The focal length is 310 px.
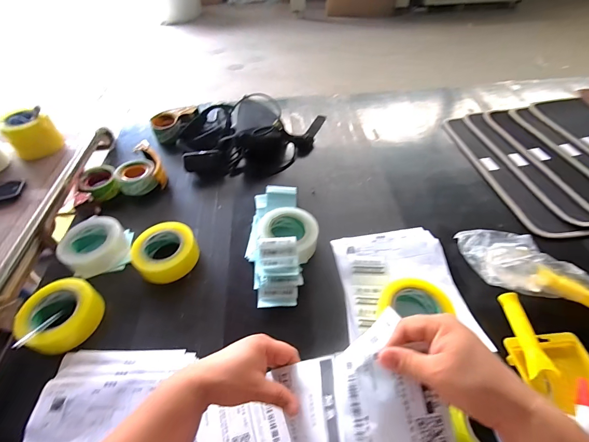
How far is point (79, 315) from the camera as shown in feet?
1.66

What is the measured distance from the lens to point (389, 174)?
805mm

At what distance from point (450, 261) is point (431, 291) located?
165mm

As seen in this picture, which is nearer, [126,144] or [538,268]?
[538,268]

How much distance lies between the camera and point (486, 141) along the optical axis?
2.885 feet

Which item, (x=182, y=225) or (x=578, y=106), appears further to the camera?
(x=578, y=106)

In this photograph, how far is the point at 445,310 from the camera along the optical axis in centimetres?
52.9

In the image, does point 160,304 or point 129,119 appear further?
point 129,119

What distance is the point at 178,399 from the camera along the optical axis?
305 millimetres

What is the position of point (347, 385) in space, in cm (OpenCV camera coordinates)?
(5.4, 16.6, 31.4)

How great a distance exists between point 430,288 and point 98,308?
0.58 metres

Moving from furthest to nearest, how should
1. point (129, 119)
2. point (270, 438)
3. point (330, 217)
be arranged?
point (129, 119) > point (330, 217) > point (270, 438)

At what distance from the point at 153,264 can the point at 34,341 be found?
7.70 inches

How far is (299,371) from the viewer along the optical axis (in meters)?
0.35

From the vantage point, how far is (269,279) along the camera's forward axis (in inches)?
22.82

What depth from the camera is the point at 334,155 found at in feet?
2.83

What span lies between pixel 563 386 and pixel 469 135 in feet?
2.22

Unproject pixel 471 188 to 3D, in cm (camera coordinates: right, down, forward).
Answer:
(44.2, -8.2, 77.5)

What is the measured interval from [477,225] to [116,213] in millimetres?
841

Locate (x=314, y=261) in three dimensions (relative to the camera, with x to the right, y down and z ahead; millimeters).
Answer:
(41, 83, 631)

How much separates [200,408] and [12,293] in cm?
44.1

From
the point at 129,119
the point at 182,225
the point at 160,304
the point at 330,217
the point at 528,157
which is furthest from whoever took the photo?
the point at 129,119

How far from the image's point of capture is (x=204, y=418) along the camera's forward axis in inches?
17.55
